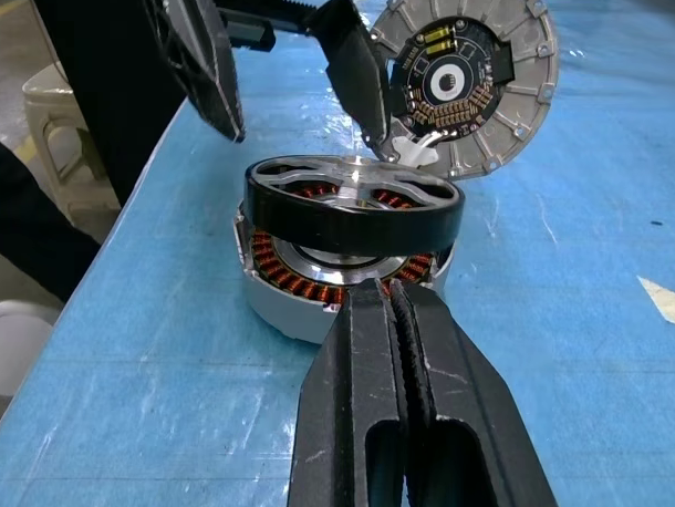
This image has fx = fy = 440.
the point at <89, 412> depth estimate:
162 millimetres
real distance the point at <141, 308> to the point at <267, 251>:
71 millimetres
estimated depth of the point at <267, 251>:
174 millimetres
